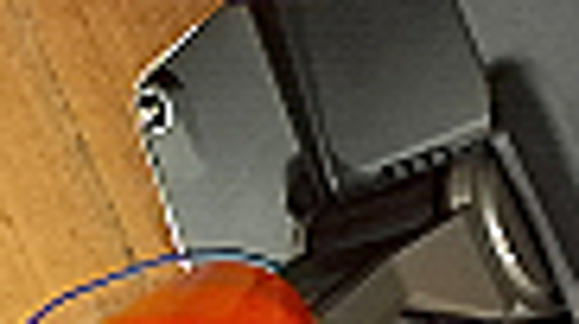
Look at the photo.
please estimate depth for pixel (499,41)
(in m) 0.452 m.
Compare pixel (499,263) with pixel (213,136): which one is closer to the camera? Pixel (499,263).
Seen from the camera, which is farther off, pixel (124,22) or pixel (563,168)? Pixel (124,22).
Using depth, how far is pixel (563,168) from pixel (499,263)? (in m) 0.089 m.
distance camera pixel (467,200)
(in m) 0.412 m.
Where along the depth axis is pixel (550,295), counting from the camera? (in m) 0.420 m.
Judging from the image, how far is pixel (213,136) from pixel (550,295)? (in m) 0.378 m.
